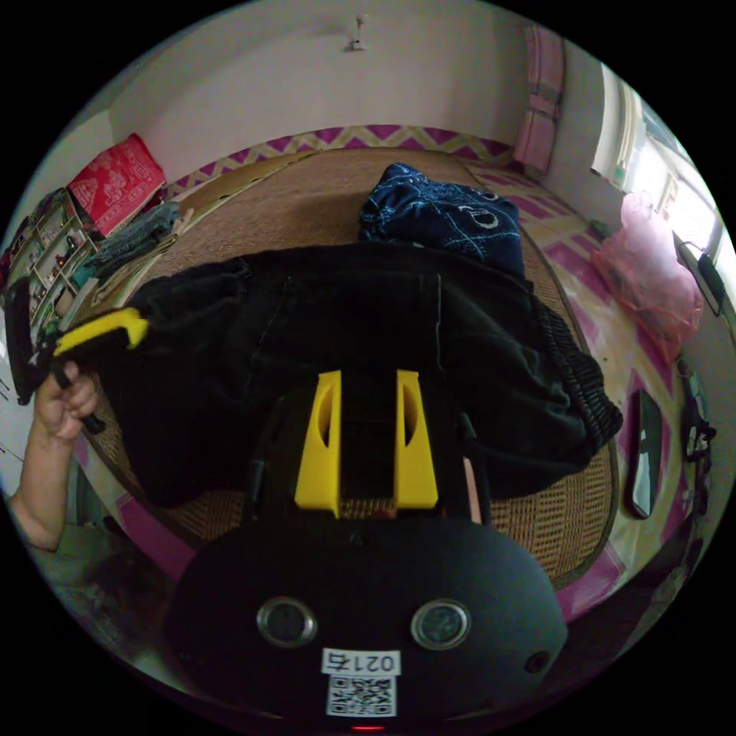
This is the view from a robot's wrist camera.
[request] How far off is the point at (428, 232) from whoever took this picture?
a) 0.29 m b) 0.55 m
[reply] a
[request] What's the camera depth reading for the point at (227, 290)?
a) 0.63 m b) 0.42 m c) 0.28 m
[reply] c
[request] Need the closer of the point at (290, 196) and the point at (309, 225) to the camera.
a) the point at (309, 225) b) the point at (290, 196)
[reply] a
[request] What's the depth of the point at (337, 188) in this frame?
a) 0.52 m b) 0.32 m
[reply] a
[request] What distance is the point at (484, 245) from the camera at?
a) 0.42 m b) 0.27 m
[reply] b
